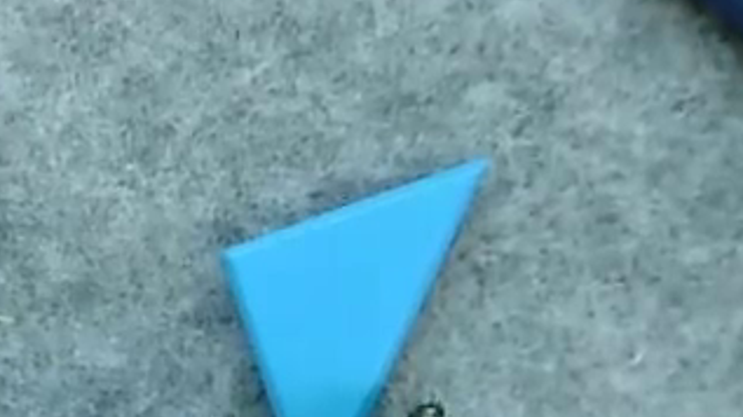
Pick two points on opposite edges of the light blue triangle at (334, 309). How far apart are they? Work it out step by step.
Actual size ≈ 2.4 cm
Endpoints: (225, 257), (401, 341)
Apparent size = √((401 − 225)² + (341 − 257)²) = 195 px
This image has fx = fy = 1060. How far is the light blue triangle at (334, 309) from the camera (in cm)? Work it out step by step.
Depth = focal length × actual size / apparent size = 1060 × 2.4 / 195 = 13.0 cm
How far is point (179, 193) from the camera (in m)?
0.140
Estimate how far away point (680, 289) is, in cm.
13.0
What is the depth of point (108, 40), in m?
0.142
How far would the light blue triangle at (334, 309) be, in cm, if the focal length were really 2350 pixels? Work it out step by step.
Depth = focal length × actual size / apparent size = 2350 × 2.4 / 195 = 28.9 cm
